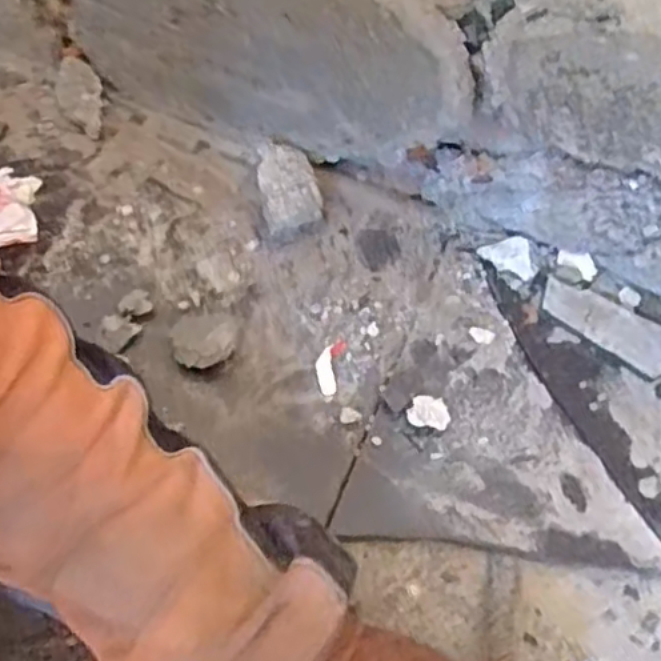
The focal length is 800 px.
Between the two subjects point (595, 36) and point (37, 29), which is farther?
point (37, 29)

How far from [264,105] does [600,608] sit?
0.33 m

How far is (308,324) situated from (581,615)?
0.20m

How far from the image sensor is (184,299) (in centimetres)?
45.0

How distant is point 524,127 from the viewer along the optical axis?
1.314 feet

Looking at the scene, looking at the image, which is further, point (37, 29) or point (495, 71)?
point (37, 29)

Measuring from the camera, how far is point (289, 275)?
46.1 centimetres

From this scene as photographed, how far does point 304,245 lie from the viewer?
467mm

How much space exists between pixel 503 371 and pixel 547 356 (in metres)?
0.03

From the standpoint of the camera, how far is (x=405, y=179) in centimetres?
50.1

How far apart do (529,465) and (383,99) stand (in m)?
0.20

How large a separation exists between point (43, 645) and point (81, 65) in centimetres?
37.7

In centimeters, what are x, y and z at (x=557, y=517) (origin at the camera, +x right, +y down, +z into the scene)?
(11.1, 9.1, 39.7)

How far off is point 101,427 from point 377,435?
15.5 cm

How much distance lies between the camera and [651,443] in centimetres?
41.9

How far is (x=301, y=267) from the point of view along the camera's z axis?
462mm

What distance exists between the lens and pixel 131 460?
12.23 inches

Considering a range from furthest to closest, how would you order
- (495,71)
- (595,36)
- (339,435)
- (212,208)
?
1. (212,208)
2. (339,435)
3. (495,71)
4. (595,36)

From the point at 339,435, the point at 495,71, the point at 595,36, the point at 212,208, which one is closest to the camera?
the point at 595,36

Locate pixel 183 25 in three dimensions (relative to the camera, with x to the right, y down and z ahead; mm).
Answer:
(-83, -171, 441)

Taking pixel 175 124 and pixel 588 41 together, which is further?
pixel 175 124

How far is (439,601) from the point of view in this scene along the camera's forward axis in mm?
387

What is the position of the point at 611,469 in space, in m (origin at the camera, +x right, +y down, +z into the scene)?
(0.141, 0.070, 0.411)
